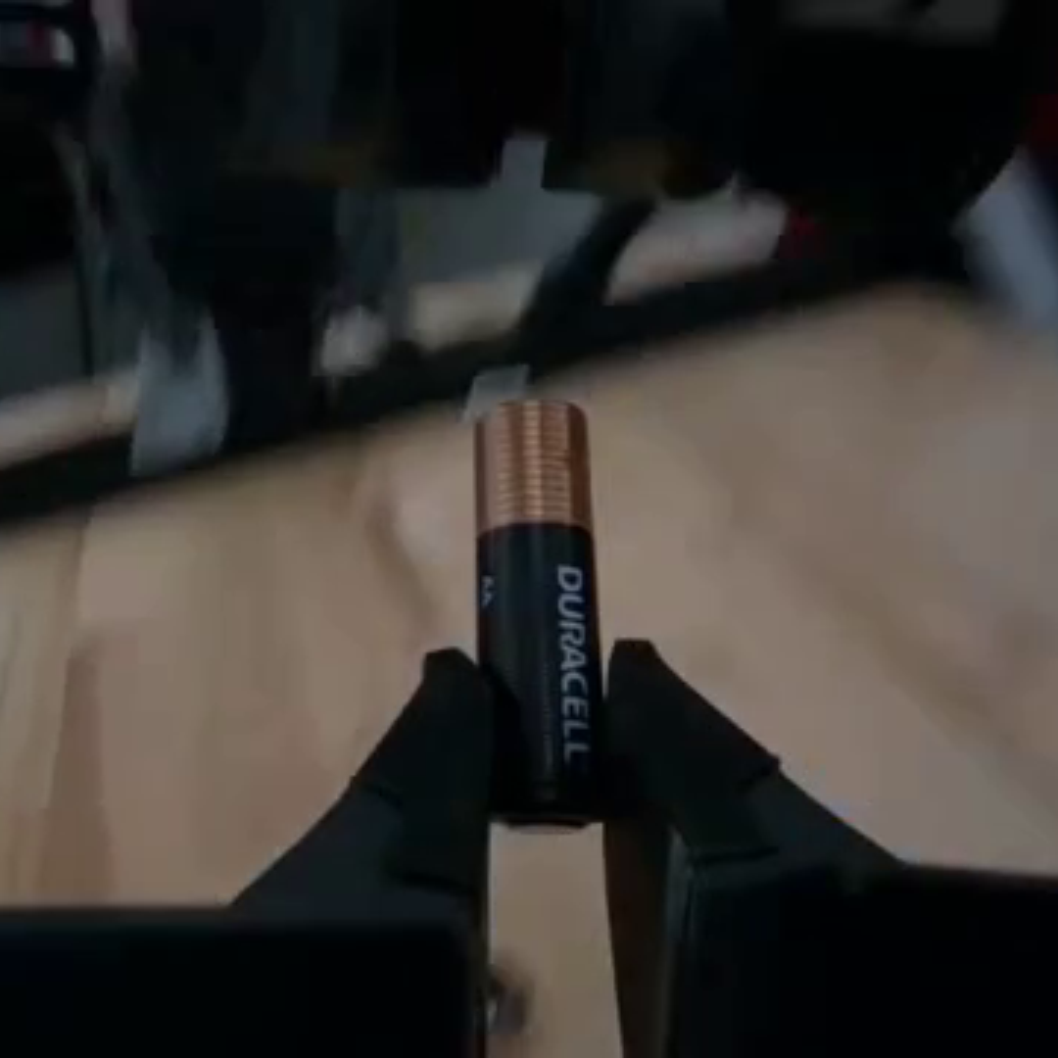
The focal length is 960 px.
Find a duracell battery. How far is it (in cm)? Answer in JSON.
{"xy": [536, 627], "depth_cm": 9.8}
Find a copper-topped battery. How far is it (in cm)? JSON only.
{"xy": [530, 436], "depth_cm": 10.9}
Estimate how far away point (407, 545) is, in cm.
41.3
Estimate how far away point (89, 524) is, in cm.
48.9
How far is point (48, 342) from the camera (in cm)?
321.4
